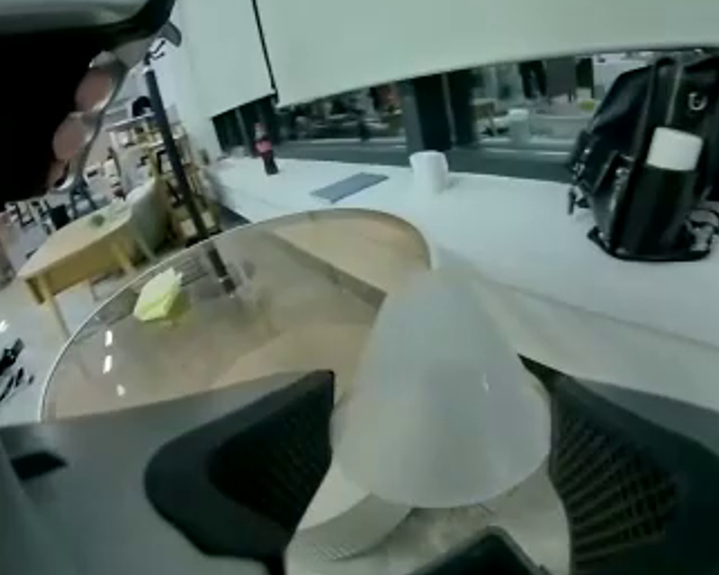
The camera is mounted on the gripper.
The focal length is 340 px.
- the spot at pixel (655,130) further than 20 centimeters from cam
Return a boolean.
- true
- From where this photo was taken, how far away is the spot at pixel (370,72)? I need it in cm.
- 84 centimeters
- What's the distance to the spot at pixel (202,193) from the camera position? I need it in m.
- 2.52 meters
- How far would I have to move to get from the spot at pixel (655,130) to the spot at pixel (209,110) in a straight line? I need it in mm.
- 3044 millimeters
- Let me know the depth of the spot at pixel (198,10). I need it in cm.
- 182 centimeters
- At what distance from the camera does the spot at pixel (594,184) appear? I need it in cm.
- 39 centimeters
